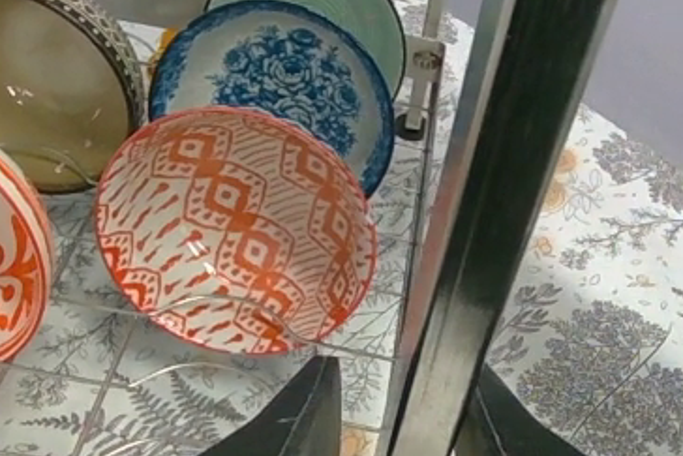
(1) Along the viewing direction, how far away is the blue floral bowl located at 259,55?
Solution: 39.1 centimetres
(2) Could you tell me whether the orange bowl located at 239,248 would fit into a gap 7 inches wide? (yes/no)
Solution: yes
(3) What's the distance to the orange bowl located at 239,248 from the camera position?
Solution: 37.8 centimetres
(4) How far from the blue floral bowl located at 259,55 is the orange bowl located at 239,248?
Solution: 9.5 centimetres
